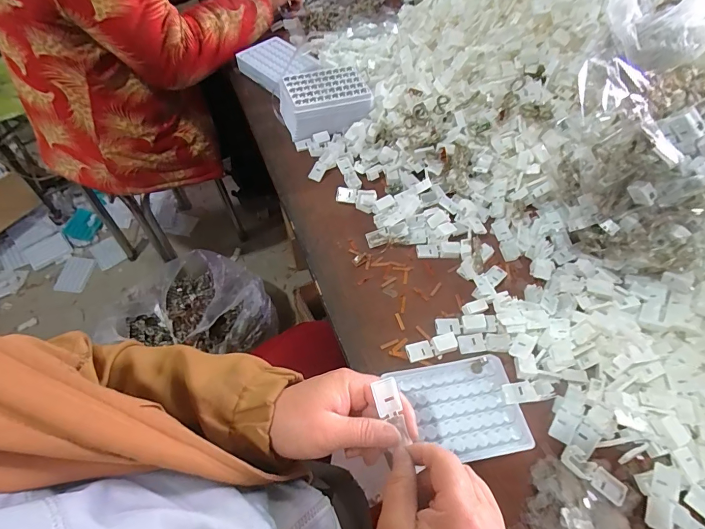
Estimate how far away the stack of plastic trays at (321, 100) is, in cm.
60.9
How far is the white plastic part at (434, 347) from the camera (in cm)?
41.0
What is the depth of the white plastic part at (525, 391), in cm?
38.1
